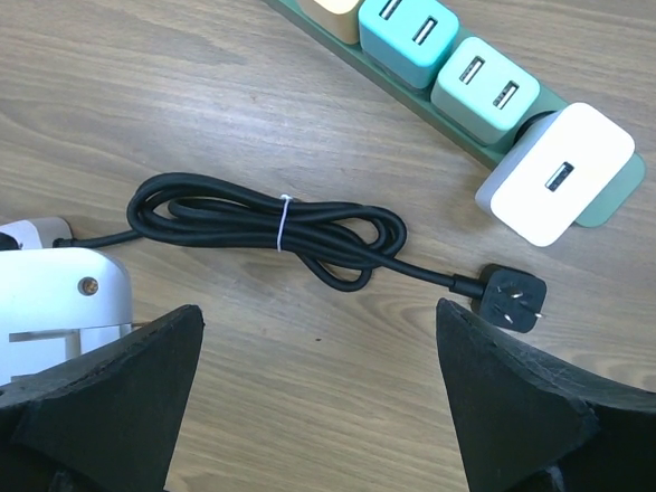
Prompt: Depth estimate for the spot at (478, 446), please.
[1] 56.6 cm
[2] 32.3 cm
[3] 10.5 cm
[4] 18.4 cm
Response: [3] 10.5 cm

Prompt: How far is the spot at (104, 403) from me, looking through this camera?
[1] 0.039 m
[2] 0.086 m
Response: [2] 0.086 m

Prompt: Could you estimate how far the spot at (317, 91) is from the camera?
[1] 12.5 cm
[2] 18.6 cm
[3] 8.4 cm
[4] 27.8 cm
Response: [4] 27.8 cm

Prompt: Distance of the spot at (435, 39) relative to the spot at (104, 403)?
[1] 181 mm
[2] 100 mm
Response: [1] 181 mm

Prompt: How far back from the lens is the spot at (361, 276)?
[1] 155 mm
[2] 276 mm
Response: [2] 276 mm

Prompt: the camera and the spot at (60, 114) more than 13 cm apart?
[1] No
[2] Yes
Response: [2] Yes

